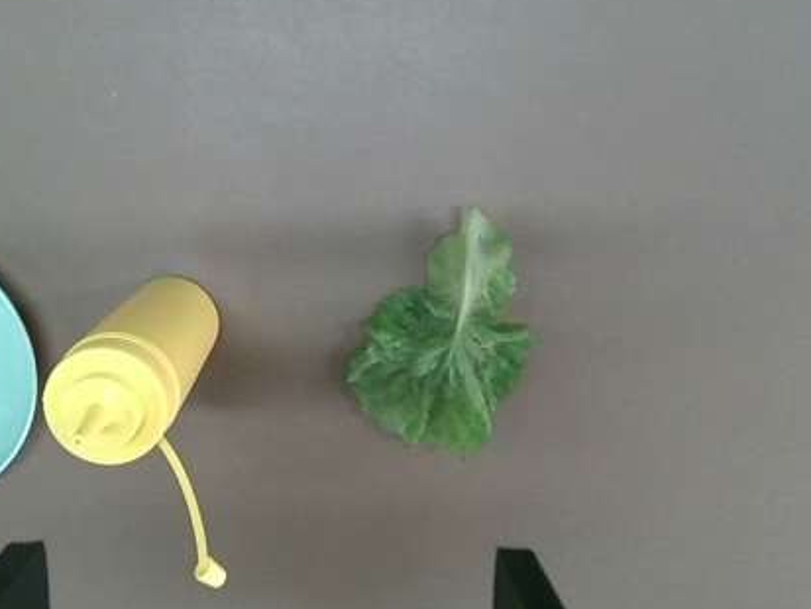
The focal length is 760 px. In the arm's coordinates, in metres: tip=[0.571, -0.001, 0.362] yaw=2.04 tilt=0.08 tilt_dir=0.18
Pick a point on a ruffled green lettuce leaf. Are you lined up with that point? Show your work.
Ruffled green lettuce leaf: at (446, 346)
Where the gripper would land: (319, 273)
Error right in the picture ≈ 0.086 m
Error up in the picture ≈ -0.048 m
Picture right, in the arm's axes = (cos(yaw), sin(yaw)) = (cos(2.04), sin(2.04)) = (-0.452, 0.892)
Picture up, in the arm's axes = (-sin(yaw), cos(yaw)) = (-0.892, -0.452)
Move = error right * picture right + error up * picture up = 0.086 * (-0.452, 0.892) + (-0.048) * (-0.892, -0.452) = (0.004, 0.098) m
Goal = tip + move = (0.571, -0.001) + (0.004, 0.098) = (0.575, 0.097) m
Distance to move = sqrt(0.004^2 + 0.098^2) = 0.098 m
Lined up (within 0.02 m)? 0.098 >= 0.02, so no
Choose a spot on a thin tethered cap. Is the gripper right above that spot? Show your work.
Thin tethered cap: at (211, 572)
Where the gripper would land: (319, 273)
Error right in the picture ≈ -0.044 m
Error up in the picture ≈ -0.098 m
Picture right, in the arm's axes = (cos(yaw), sin(yaw)) = (cos(2.04), sin(2.04)) = (-0.452, 0.892)
Picture up, in the arm's axes = (-sin(yaw), cos(yaw)) = (-0.892, -0.452)
Move = error right * picture right + error up * picture up = -0.044 * (-0.452, 0.892) + (-0.098) * (-0.892, -0.452) = (0.107, 0.005) m
Goal = tip + move = (0.571, -0.001) + (0.107, 0.005) = (0.678, 0.004) m
Distance to move = sqrt(0.107^2 + 0.005^2) = 0.107 m
Lined up (within 0.02 m)? 0.107 >= 0.02, so no
